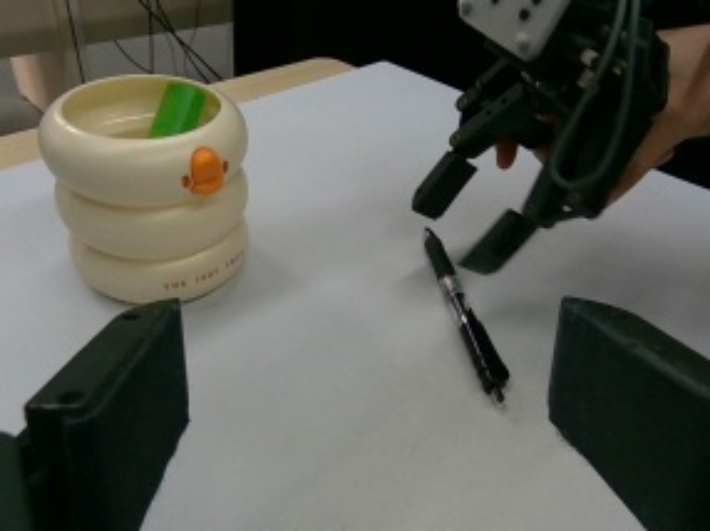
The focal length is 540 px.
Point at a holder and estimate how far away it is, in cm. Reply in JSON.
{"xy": [147, 182], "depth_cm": 24.5}
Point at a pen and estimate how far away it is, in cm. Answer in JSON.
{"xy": [467, 321], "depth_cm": 30.4}
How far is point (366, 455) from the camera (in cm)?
24.5
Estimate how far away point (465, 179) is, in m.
0.323
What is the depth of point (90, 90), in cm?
28.4
